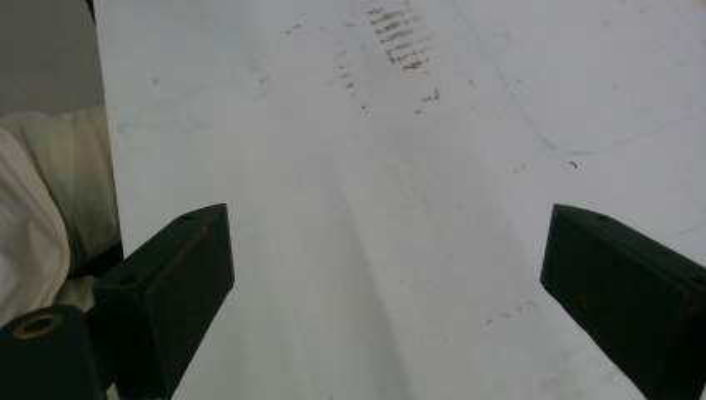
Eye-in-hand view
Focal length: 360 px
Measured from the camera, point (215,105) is 0.276 meters away.
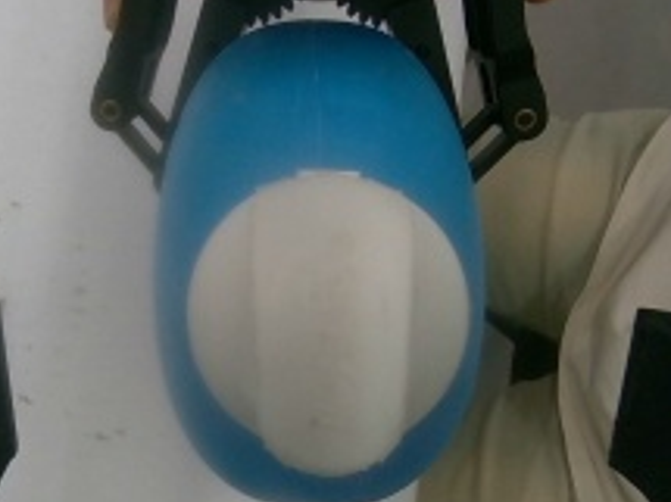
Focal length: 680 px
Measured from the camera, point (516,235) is 0.509 meters away.
